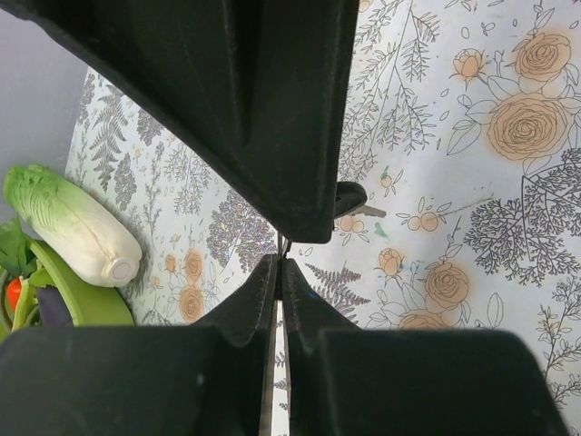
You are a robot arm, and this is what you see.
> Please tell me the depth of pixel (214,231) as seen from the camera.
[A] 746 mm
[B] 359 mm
B
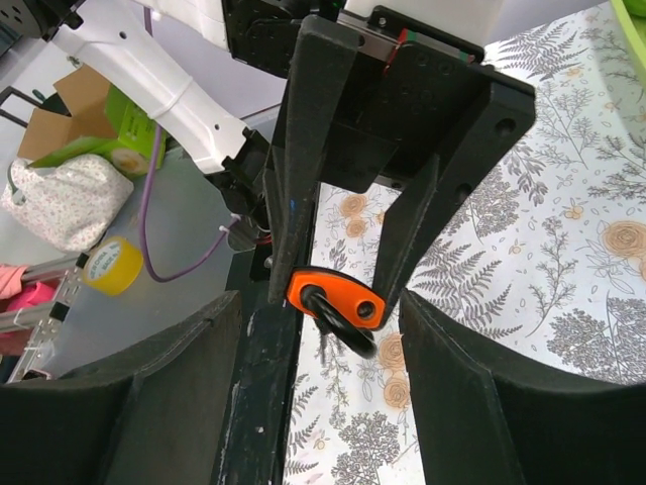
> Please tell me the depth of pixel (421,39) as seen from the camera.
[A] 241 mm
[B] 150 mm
B
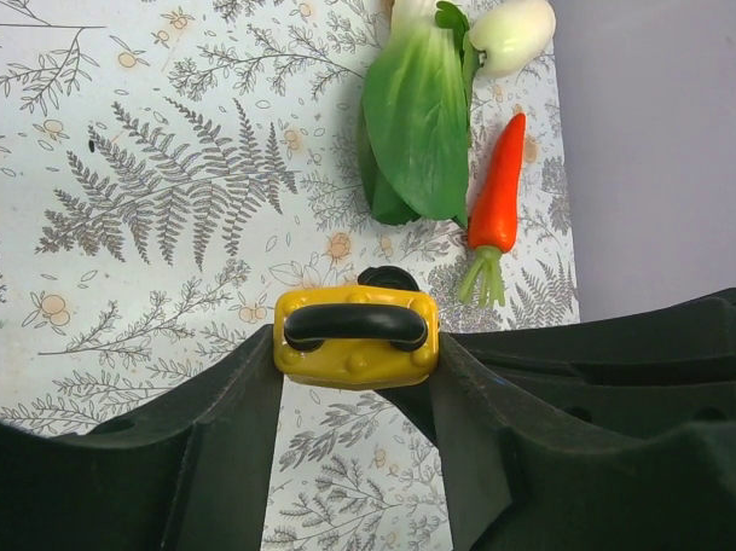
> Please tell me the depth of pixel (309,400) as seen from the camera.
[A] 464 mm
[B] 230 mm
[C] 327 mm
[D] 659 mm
C
